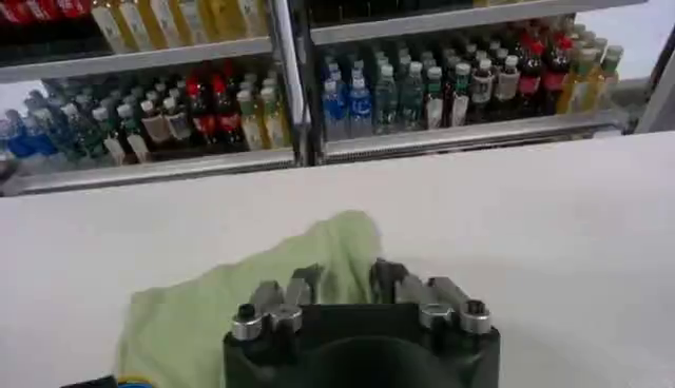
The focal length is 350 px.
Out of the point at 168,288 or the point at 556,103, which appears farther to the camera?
the point at 556,103

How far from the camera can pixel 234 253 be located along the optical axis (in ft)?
0.85

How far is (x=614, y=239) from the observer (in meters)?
0.24

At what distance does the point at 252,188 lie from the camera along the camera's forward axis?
316 millimetres

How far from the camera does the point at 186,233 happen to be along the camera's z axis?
0.919 ft

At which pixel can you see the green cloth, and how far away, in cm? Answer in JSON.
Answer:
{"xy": [212, 315], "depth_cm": 21.6}

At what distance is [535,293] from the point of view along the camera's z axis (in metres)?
0.21

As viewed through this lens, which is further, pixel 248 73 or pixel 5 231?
pixel 248 73

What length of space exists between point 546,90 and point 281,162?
0.82 meters

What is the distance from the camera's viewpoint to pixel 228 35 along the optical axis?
3.008 ft

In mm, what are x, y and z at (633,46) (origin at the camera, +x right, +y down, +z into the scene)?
(1175, -620, 1394)

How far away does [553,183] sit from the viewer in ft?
0.93

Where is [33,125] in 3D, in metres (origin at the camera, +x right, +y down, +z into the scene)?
(-0.913, -0.221, 1.023)

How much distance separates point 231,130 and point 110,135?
0.37m

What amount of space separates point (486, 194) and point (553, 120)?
37.54 inches

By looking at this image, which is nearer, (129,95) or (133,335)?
(133,335)

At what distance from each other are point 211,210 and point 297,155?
0.74 metres

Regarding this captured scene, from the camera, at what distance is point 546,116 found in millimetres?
1072
